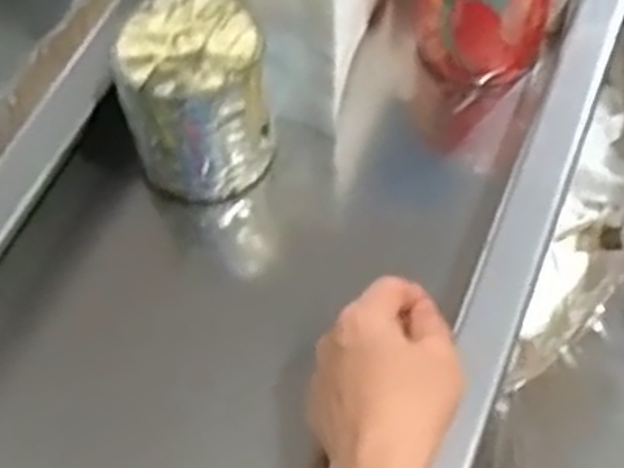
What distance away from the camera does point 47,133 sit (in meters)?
0.59

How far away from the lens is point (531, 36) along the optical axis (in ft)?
2.13

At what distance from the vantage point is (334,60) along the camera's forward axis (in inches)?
23.89

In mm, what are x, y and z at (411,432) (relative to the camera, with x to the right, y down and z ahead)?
(44, 88, 434)

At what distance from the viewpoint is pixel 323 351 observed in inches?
19.09

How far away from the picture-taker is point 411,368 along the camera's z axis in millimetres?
455

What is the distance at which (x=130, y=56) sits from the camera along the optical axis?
1.841 feet

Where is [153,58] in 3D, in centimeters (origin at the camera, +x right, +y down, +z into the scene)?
(-8.6, -9.5, 56.1)

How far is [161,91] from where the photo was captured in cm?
55.3

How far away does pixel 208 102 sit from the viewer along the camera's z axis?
0.55 m

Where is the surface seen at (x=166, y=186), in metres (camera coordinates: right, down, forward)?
(-0.087, -0.028, 0.614)

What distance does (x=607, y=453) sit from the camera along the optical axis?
1355 millimetres
